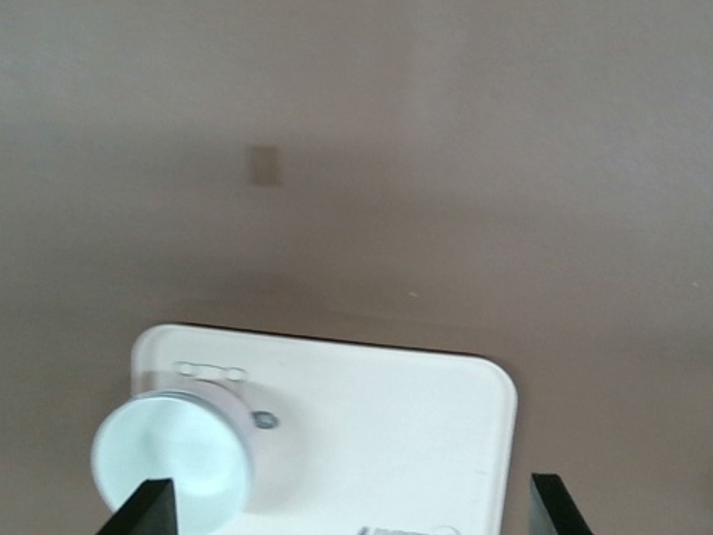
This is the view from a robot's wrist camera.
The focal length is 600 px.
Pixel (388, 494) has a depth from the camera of 496 millimeters.
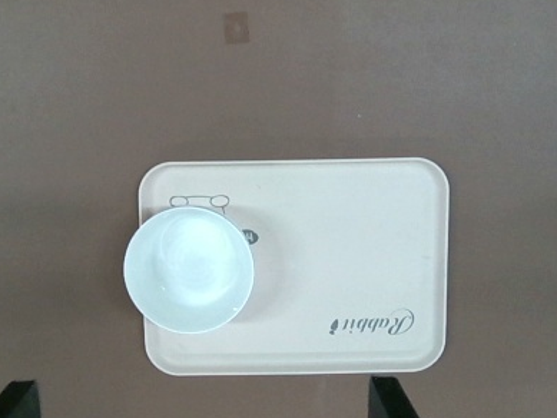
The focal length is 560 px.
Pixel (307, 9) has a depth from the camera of 528 millimeters.
